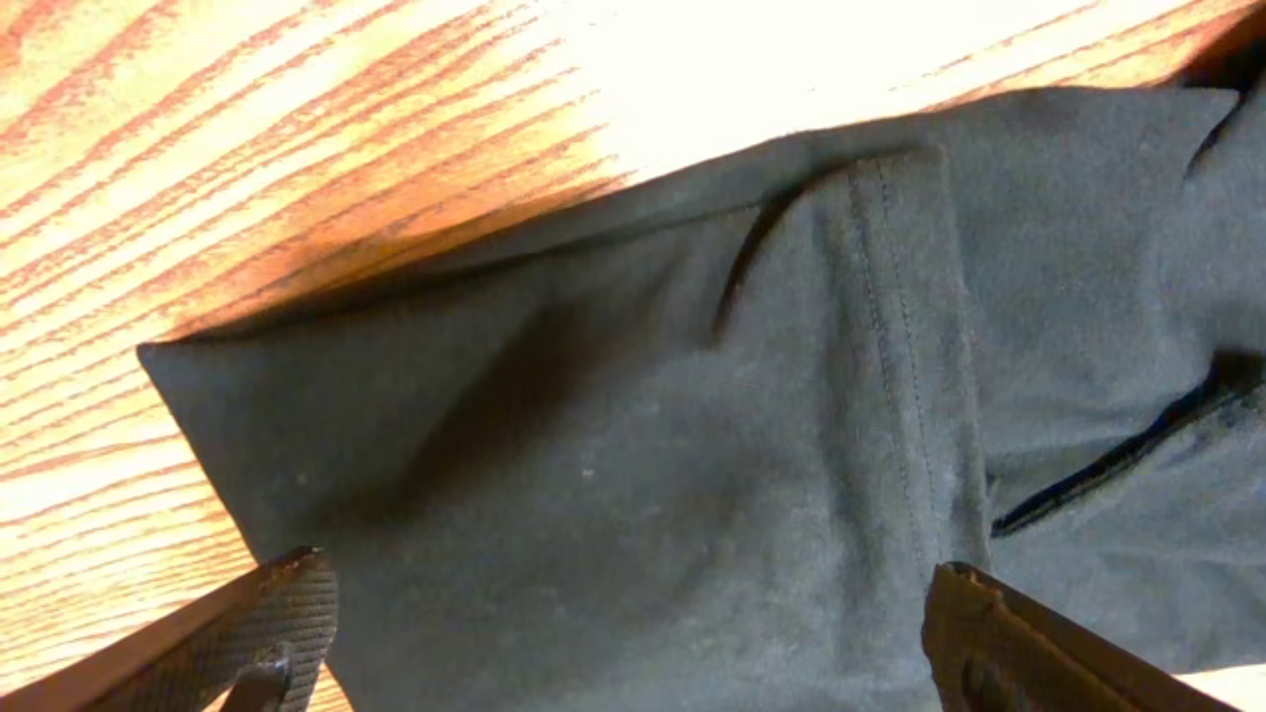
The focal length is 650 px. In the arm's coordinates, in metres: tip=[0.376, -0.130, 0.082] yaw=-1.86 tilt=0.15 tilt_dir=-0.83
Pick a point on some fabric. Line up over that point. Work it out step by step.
Fabric: pixel (635, 442)
Spot straight below the gripper: (610, 403)
Error right in the picture ≈ 0.007 m
Error up in the picture ≈ -0.012 m
Picture right, in the arm's axes = (cos(yaw), sin(yaw)) = (cos(-1.86), sin(-1.86)) = (-0.285, -0.958)
Picture up, in the arm's axes = (-sin(yaw), cos(yaw)) = (0.958, -0.285)
Move = error right × picture right + error up × picture up = 0.007 × (-0.285, -0.958) + (-0.012) × (0.958, -0.285) = (-0.013, -0.003) m
Goal = tip + move = (0.376, -0.130) + (-0.013, -0.003) = (0.363, -0.133) m
Length of the move = √((-0.013)² + (-0.003)²) = 0.013 m
Lined up already (within 0.02 m)? 0.013 < 0.02, so yes
